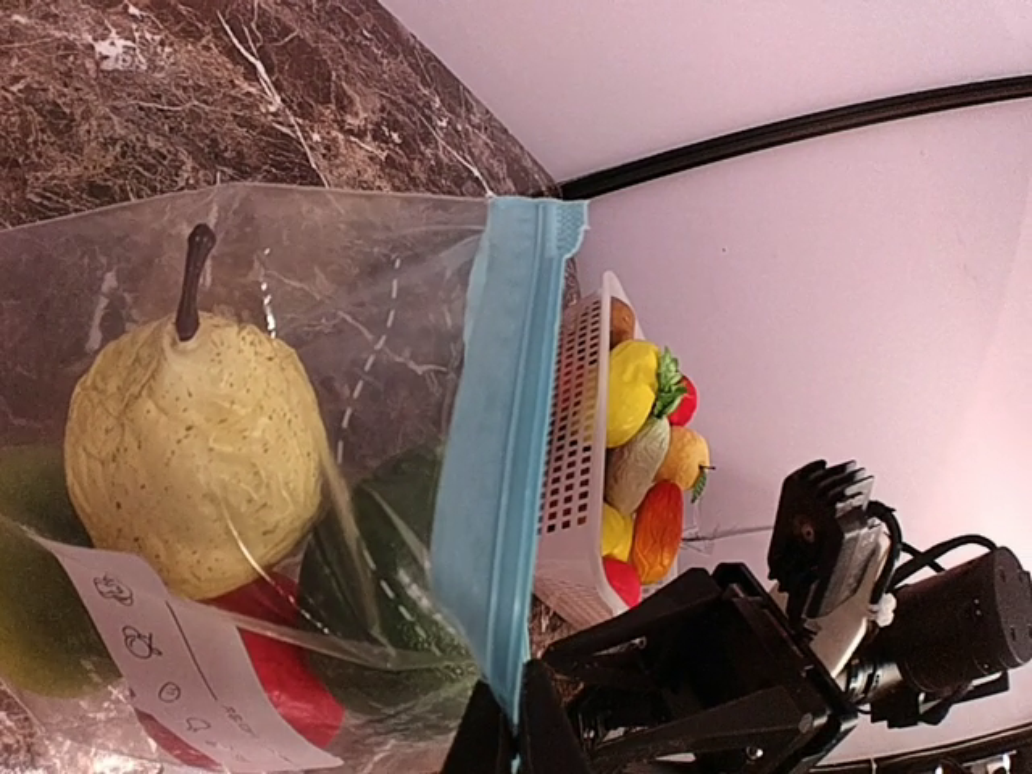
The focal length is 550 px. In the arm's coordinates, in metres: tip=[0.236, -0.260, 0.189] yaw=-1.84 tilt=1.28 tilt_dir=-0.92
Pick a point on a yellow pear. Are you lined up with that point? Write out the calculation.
Yellow pear: at (191, 452)
Going straight down, the gripper lands at: (110, 622)
Gap right in the image ≈ -0.016 m, after correcting for the viewing angle (in raw pixels, the point is right of the landing spot)
Gap up in the image ≈ 0.056 m
Image right, in the arm's axes = (cos(yaw), sin(yaw)) = (cos(-1.84), sin(-1.84)) = (-0.266, -0.964)
Image up, in the arm's axes = (-sin(yaw), cos(yaw)) = (0.964, -0.266)
Move = gap right × image right + gap up × image up = -0.016 × (-0.266, -0.964) + 0.056 × (0.964, -0.266) = (0.058, 0.001) m
Target = tip + move = (0.236, -0.260) + (0.058, 0.001) = (0.294, -0.259) m
Distance to move = √(0.058² + 0.001²) = 0.058 m
Lined up (within 0.02 m)? 0.058 ≥ 0.02, so no
